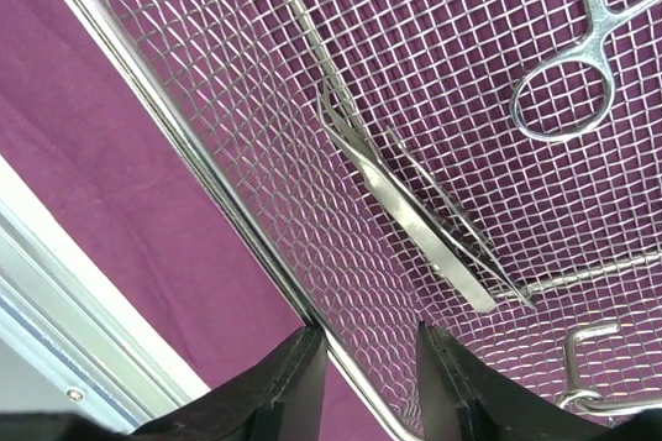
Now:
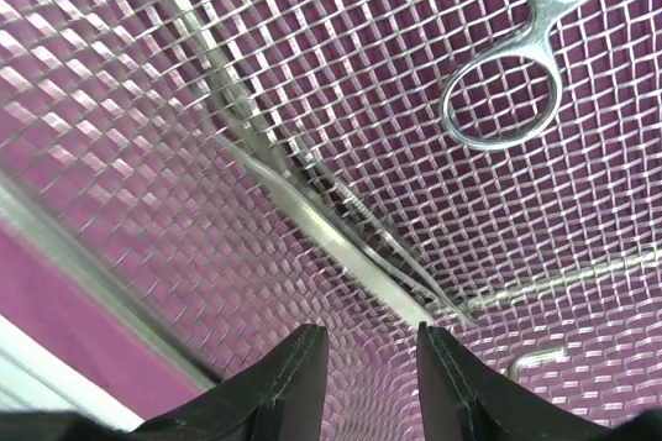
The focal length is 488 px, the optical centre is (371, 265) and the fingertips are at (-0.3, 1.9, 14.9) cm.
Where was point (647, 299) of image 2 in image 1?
out of view
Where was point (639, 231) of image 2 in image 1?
out of view
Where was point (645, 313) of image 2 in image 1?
out of view
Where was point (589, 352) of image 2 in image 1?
[641, 331]
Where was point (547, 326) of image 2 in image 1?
[601, 310]
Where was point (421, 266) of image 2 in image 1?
[488, 249]
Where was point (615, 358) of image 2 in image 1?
out of view
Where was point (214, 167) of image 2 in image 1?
[318, 156]
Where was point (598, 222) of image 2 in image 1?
[648, 211]
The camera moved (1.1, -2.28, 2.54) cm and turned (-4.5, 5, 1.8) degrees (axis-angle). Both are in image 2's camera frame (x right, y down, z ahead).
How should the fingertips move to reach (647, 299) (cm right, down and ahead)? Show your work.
Same point in image 1: out of view, so can't triangulate
Estimated depth ~ 16.5 cm
Right of the camera = (x - centre x) * depth / focal length = (647 - 371) * 16.5 / 488 = 9.3 cm
Down from the camera = (y - centre y) * depth / focal length = (299 - 265) * 16.5 / 488 = 1.1 cm
From the fingertips = (right, down, depth) - fingertips = (9.3, 1.1, 16.5) - (-0.3, 1.9, 14.9) = (9.6, -0.8, 1.6) cm
Between the fingers? no
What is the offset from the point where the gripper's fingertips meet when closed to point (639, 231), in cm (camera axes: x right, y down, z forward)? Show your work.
Same point in image 1: out of view, so can't triangulate
Estimated depth ~ 15.7 cm
Right of the camera = (x - centre x) * depth / focal length = (639 - 371) * 15.7 / 488 = 8.6 cm
Down from the camera = (y - centre y) * depth / focal length = (231 - 265) * 15.7 / 488 = -1.1 cm
From the fingertips = (right, down, depth) - fingertips = (8.6, -1.1, 15.7) - (-0.3, 1.9, 14.9) = (8.9, -3.0, 0.8) cm
Between the fingers? no
